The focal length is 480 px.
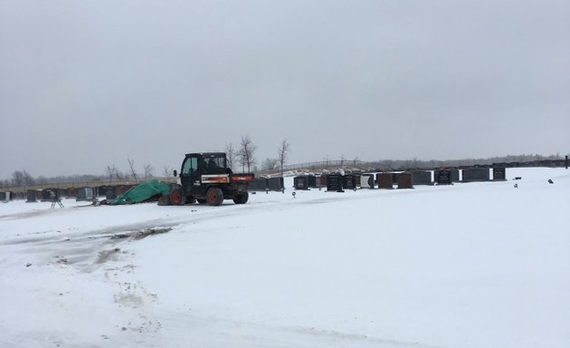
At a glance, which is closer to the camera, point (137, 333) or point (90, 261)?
point (137, 333)

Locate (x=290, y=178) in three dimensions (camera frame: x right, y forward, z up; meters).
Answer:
(0.76, 62.09, -0.53)

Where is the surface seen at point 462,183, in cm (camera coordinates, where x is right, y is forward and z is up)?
(1346, 3616, -72)

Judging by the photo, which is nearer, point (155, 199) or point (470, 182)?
point (155, 199)

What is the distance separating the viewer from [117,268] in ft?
29.3

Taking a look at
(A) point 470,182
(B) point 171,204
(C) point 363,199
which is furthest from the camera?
(A) point 470,182

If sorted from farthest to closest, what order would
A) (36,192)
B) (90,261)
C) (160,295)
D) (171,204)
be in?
(36,192) → (171,204) → (90,261) → (160,295)

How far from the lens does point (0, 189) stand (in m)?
75.8

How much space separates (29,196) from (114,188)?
985 cm

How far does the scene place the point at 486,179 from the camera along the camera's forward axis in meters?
36.5

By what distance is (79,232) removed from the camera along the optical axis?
15000mm

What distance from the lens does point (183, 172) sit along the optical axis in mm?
24656

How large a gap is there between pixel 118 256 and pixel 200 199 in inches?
577

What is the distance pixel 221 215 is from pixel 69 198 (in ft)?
104

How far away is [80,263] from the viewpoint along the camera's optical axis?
9750 mm

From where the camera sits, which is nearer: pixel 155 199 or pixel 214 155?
pixel 214 155

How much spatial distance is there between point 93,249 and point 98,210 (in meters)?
13.3

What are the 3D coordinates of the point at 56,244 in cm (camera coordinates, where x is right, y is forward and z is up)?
(-602, 1259, -185)

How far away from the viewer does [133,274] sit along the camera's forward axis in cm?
838

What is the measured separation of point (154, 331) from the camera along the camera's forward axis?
562 centimetres

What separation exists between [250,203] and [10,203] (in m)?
29.4

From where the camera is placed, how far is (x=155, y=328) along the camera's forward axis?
5.71 metres

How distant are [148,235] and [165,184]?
16.3 meters
